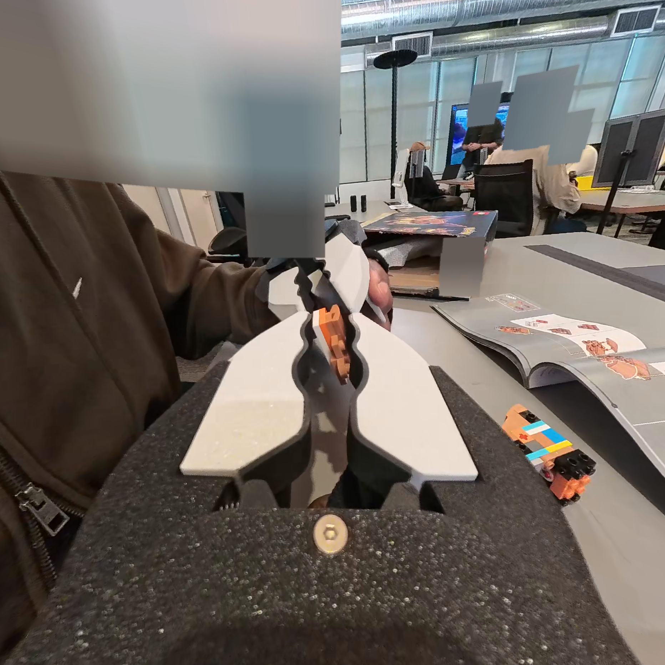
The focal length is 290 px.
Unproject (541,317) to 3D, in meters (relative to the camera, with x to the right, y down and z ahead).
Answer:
(0.252, -0.018, 0.346)

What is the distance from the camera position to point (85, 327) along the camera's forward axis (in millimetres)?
217

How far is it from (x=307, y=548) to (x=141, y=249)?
36.5cm

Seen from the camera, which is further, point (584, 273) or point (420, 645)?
point (584, 273)

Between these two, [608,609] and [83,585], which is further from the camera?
[608,609]

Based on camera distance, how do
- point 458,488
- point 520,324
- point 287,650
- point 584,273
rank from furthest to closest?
point 584,273, point 520,324, point 458,488, point 287,650

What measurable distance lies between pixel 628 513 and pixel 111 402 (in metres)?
0.35

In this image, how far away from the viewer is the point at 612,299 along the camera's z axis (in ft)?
1.26

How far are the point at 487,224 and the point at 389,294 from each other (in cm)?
41.0

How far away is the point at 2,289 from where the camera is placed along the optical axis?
0.17 m

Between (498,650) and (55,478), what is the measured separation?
0.810 ft

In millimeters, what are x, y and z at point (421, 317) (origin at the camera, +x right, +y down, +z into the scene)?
(120, -20, 385)

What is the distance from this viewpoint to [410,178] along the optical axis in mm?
3653

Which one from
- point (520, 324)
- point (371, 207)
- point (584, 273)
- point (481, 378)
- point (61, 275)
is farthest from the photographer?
point (371, 207)

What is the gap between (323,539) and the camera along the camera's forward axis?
52 millimetres

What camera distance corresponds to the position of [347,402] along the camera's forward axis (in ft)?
0.84

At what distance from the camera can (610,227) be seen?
382.7 centimetres

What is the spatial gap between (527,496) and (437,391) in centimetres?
3.2

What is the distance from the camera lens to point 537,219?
1.97 m

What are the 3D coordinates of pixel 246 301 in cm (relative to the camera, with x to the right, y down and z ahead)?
(-10.0, -3.7, 33.4)

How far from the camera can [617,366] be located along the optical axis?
20.8 centimetres

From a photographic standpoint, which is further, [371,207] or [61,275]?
[371,207]

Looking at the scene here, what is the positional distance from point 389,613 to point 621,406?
22.6 cm
